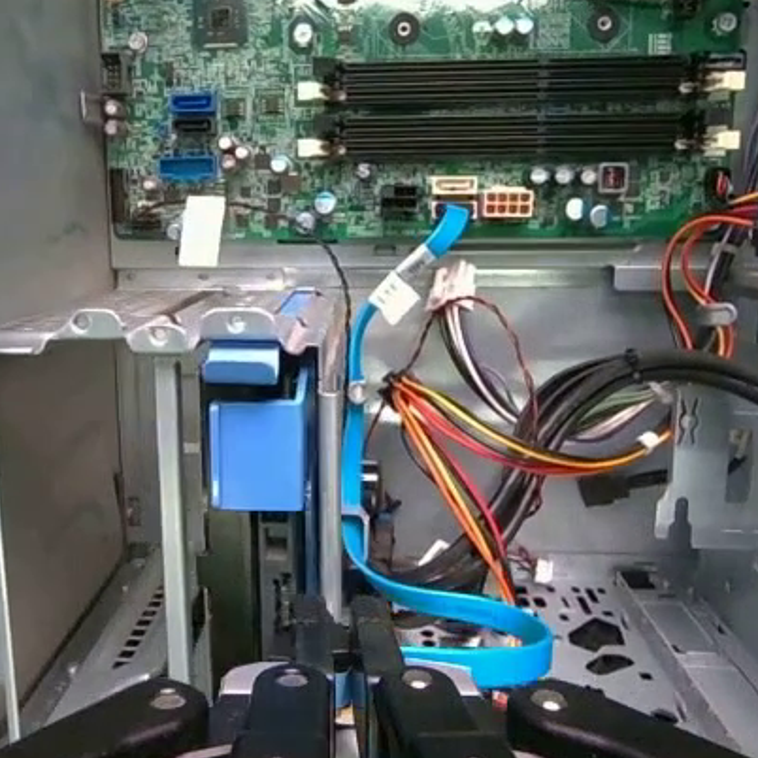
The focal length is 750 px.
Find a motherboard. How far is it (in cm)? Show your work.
Pixel: (344, 55)
Opposite edges: (102, 59), (741, 59)
Size in pixels = 741 − 102 = 639 px
Actual size ≈ 23.8 cm
Depth = focal length × actual size ÷ size in pixels = 750 × 23.8 ÷ 639 = 27.9 cm
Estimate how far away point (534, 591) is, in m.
0.321
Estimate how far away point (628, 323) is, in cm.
30.9
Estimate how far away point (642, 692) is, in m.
0.252
